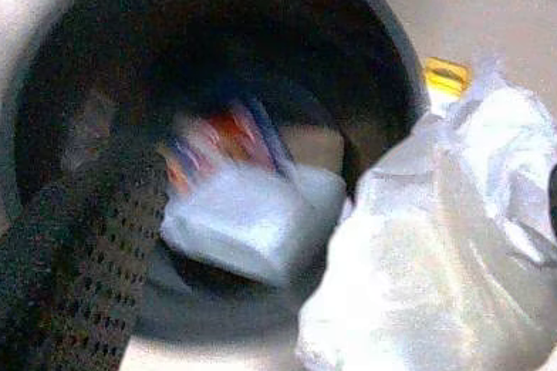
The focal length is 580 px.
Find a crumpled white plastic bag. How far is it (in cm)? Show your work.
Pixel: (446, 253)
Edge pixels: (359, 184), (538, 367)
Size in pixels = sqrt((538 - 359)^2 + (367 - 184)^2) = 256 px
Actual size: about 4.8 cm
Depth = focal length * actual size / size in pixels = 580 * 4.8 / 256 = 10.9 cm
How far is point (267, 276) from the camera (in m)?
0.450
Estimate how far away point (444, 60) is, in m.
0.638
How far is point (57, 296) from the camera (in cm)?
6.4
